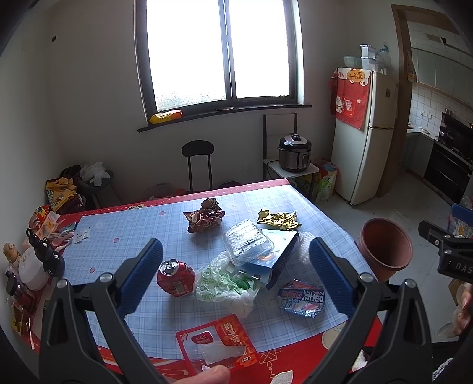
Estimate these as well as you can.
> Sorting the gold wrapper at (281, 220) and the pressure cooker by pixel row counted from the top, largest first, which ends up first in the list: the gold wrapper at (281, 220) or the pressure cooker?
the gold wrapper
> Which side of the red wrapper at (209, 216) needs a block so the gold wrapper at (281, 220) can't slide sideways into it, left or right, from the camera's view?
right
> Which of the pressure cooker or the red wrapper at (209, 216) has the larger y coordinate if y increases upward in the image?
the pressure cooker
> If a strip of tape covers one side edge of the picture far enough to hide the pressure cooker but not the red wrapper at (209, 216), which edge is it on: left or right?
right
> Suppose a radar at the camera lens pinged once. Would the echo off the pressure cooker arrive before the echo off the gold wrapper at (281, 220)?
no
